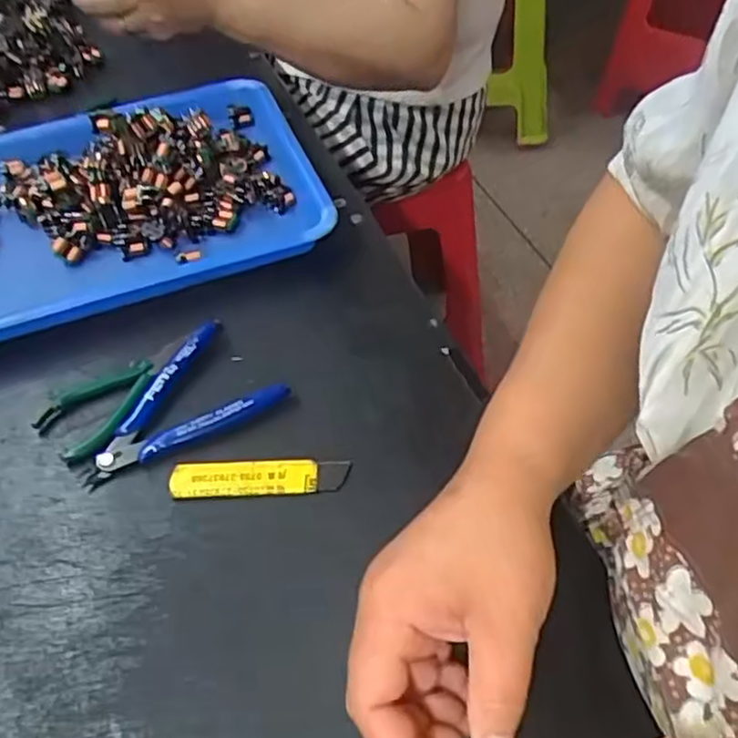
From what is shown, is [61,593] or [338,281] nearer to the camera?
[61,593]

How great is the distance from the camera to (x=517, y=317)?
1386 mm

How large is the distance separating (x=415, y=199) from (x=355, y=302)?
0.495m

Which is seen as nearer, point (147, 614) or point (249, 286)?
point (147, 614)

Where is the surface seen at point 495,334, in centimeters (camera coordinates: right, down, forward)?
(24.9, -6.7, 138.5)

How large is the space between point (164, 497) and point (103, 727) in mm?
114

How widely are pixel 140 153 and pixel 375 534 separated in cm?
33.0

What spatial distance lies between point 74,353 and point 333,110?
477mm

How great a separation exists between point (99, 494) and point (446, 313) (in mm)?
778

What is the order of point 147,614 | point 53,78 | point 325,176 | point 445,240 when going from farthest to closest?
point 445,240
point 53,78
point 325,176
point 147,614

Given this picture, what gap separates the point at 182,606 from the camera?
1.137 ft

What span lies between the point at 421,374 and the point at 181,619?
0.627 ft

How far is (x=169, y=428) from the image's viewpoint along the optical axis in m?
0.404

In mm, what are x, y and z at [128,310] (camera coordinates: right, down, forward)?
(-163, -40, 477)

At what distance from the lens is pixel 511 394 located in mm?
312

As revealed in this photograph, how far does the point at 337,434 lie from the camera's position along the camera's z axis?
15.99 inches

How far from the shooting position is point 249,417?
1.340ft

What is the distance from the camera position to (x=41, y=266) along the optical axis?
1.707ft

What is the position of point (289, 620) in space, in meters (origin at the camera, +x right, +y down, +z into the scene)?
(-0.038, 0.122, 0.339)

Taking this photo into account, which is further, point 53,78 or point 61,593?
point 53,78

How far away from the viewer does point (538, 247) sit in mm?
1501

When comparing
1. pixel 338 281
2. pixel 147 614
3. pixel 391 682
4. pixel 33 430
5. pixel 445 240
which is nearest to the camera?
pixel 391 682

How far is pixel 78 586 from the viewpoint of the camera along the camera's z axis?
356 millimetres
